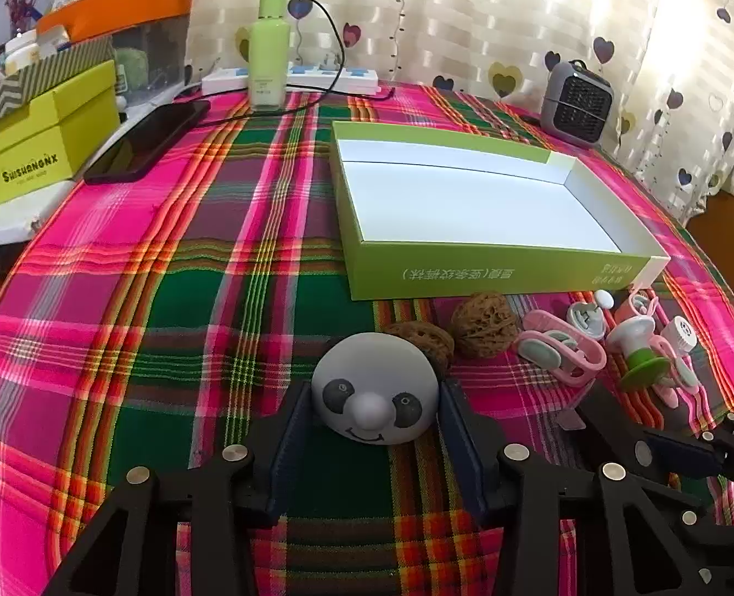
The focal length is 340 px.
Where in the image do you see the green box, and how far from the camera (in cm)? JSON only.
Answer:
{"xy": [485, 269], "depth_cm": 15.5}

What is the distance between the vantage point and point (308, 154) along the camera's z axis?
0.256 meters

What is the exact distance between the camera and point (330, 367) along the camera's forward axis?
0.369 ft

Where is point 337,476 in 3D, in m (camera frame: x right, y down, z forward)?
(-0.011, 0.063, 0.108)

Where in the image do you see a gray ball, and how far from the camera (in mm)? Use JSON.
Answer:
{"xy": [375, 395], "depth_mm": 107}

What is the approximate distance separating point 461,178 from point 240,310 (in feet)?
0.669

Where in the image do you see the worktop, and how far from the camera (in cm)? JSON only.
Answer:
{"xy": [155, 313], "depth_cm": 14.2}

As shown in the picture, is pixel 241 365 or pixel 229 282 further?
pixel 229 282

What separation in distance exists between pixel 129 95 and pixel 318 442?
1.853 feet

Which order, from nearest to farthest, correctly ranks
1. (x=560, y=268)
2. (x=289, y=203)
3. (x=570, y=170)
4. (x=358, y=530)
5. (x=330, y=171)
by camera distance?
(x=358, y=530) → (x=560, y=268) → (x=289, y=203) → (x=330, y=171) → (x=570, y=170)

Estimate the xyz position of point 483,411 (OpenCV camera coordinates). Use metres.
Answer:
(0.049, 0.048, 0.130)

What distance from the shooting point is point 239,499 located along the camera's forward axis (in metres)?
0.064

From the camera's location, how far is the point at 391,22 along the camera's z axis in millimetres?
437

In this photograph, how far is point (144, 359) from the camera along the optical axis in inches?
4.97

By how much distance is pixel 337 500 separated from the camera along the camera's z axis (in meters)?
0.102

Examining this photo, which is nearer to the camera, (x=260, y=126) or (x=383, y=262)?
(x=383, y=262)

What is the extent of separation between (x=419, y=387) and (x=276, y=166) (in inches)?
8.18

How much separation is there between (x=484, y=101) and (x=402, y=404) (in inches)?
22.95

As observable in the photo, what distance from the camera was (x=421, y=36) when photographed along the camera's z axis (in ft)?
1.498

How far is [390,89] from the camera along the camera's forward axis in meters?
0.452
